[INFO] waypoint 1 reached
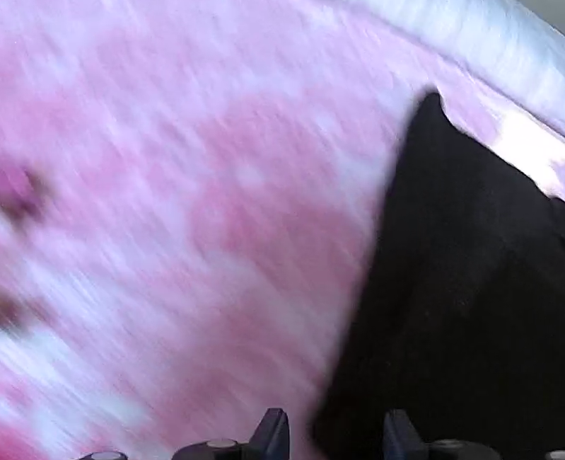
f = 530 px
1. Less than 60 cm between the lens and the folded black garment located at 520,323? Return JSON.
{"answer": true}
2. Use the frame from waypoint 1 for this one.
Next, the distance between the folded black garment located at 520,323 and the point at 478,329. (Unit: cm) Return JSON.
{"answer_cm": 4.4}
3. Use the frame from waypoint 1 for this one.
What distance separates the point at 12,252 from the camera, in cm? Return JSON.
{"answer_cm": 20.3}
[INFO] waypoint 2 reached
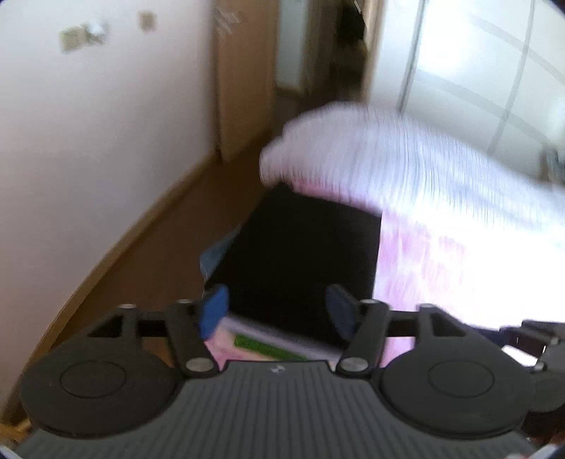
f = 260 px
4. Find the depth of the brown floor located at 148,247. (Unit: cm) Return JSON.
{"answer_cm": 130.5}
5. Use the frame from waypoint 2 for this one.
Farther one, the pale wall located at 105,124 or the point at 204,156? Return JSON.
{"answer": "point at 204,156"}
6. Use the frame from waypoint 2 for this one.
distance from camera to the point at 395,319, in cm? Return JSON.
{"answer_cm": 8.4}
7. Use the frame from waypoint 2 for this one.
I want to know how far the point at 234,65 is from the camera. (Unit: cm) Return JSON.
{"answer_cm": 156.6}
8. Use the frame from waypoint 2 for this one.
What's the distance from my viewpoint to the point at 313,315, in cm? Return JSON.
{"answer_cm": 31.9}
